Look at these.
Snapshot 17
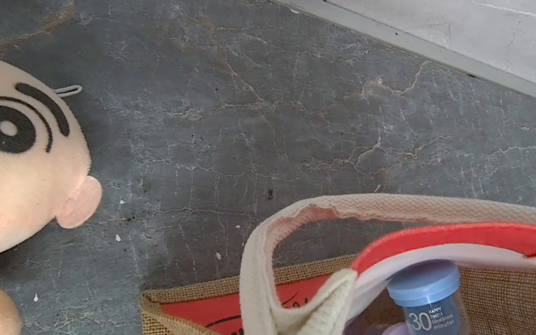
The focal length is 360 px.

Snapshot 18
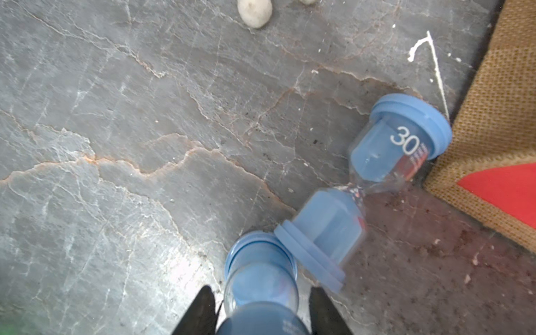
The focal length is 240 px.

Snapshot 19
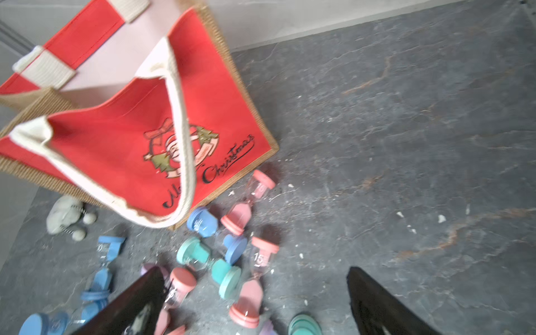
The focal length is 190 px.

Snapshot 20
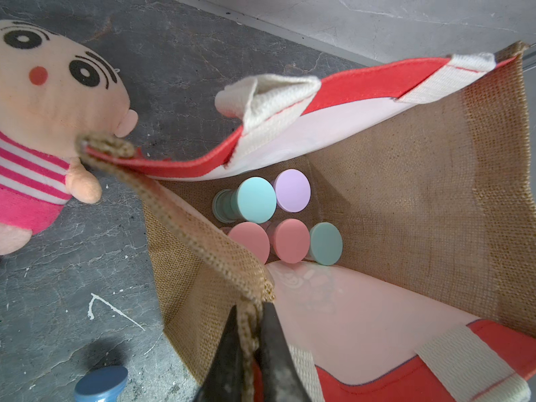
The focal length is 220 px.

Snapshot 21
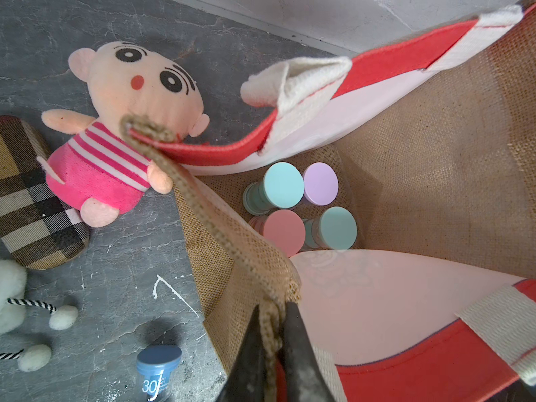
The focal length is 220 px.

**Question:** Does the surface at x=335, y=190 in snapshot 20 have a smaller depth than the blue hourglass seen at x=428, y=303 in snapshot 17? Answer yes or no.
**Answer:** no

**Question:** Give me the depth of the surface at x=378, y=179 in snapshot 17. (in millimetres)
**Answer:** roughly 349 mm

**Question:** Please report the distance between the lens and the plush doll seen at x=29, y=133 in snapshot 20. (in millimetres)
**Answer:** roughly 166 mm

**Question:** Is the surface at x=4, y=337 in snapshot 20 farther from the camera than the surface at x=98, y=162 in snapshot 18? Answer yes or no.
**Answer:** yes

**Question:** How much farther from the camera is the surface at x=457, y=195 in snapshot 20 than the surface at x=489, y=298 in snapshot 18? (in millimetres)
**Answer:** 31 mm

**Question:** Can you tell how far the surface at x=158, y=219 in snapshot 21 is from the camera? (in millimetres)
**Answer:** roughly 291 mm

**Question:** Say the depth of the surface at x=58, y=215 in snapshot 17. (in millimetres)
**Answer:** roughly 215 mm

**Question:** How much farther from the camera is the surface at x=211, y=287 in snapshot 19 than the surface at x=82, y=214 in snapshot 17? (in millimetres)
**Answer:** 95 mm

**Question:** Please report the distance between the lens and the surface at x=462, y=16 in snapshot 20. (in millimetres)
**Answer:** roughly 423 mm

